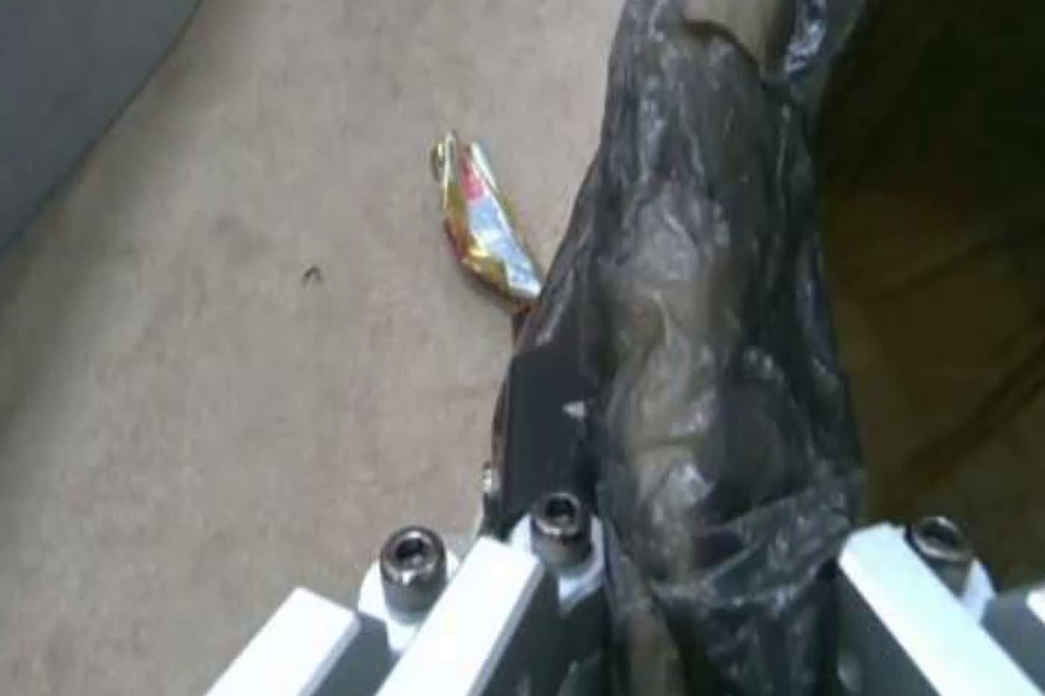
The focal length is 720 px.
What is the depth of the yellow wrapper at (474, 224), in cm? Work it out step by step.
Physical size ≈ 6.0 cm
Edges: (447, 237), (510, 208)
Size in pixels = √((510 - 447)² + (237 - 208)²) = 69 px
Depth = focal length · physical size / size in pixels = 720 · 6.0 / 69 = 62.6 cm
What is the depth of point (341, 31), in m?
0.814
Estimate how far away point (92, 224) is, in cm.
67.8
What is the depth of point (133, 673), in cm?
44.4
